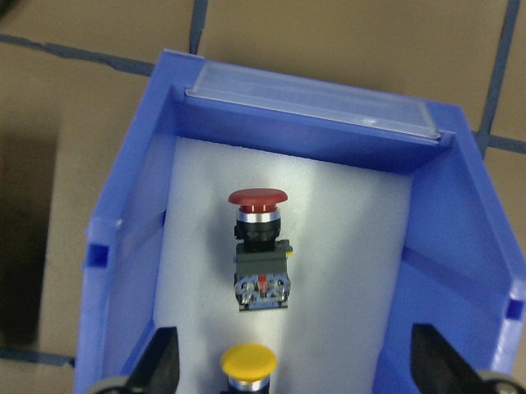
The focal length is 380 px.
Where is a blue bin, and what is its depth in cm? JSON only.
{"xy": [461, 283], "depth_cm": 21.6}
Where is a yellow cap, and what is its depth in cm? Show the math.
Pixel: (249, 363)
Edges: (221, 362), (276, 362)
Size in pixels = 276 - 221 = 55 px
Actual size: about 3.9 cm
Depth = focal length * actual size / size in pixels = 380 * 3.9 / 55 = 26.9 cm
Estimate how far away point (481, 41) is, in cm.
30.1
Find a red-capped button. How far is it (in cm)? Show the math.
Pixel: (255, 200)
Edges: (228, 200), (285, 200)
Size in pixels = 285 - 228 = 57 px
Actual size: about 3.7 cm
Depth = focal length * actual size / size in pixels = 380 * 3.7 / 57 = 24.7 cm
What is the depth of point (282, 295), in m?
0.25
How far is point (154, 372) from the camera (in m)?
0.12
